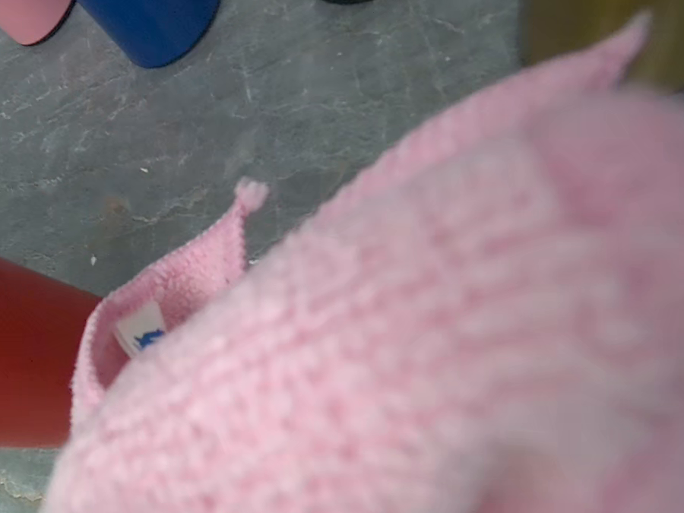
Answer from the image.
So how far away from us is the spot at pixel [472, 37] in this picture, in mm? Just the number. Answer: 232
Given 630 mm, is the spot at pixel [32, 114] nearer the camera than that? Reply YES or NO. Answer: YES
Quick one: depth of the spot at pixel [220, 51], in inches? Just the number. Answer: 10.6
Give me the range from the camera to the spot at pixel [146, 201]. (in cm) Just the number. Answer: 25.5
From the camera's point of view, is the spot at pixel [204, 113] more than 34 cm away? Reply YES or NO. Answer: NO
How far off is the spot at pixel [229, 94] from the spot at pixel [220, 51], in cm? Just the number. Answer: 2.7
